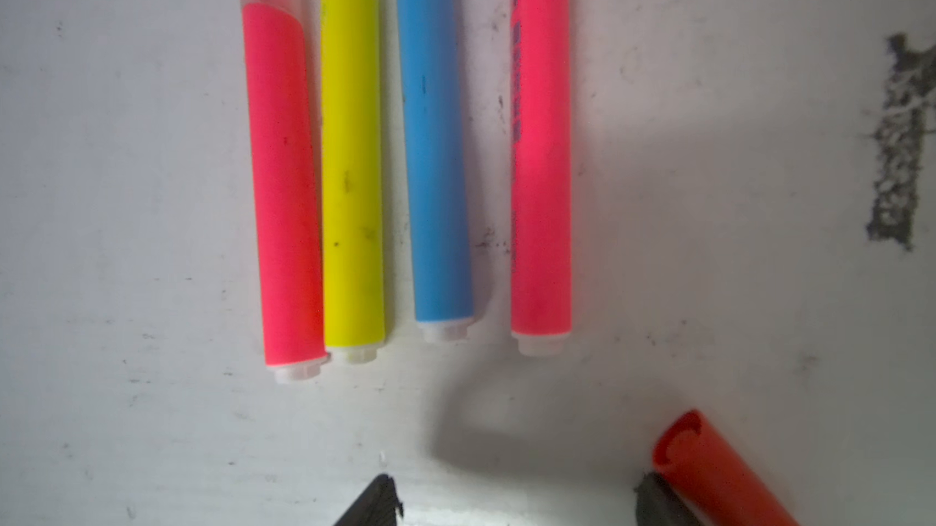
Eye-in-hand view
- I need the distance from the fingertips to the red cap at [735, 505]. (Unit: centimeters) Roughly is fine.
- 5 cm.
